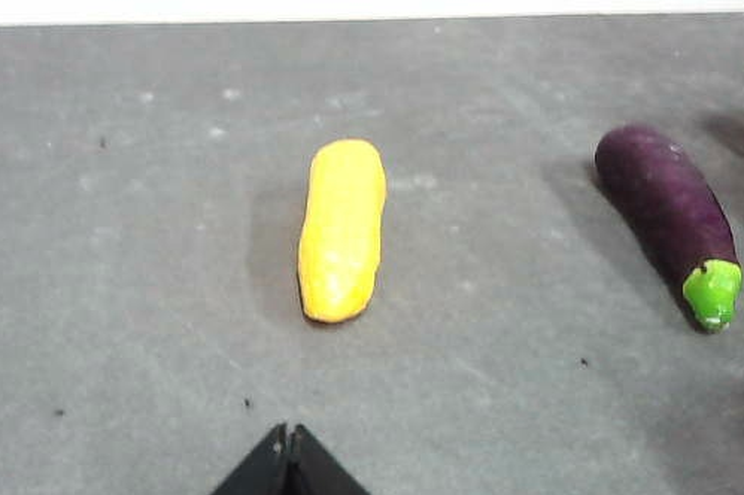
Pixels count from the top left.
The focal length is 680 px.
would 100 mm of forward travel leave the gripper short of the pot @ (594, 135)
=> I can't find the pot in this picture.
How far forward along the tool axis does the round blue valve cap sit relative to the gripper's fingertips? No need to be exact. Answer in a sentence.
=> No round blue valve cap in view, so I can't say.
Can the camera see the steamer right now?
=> No.
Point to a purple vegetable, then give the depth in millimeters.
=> (668, 219), 343 mm
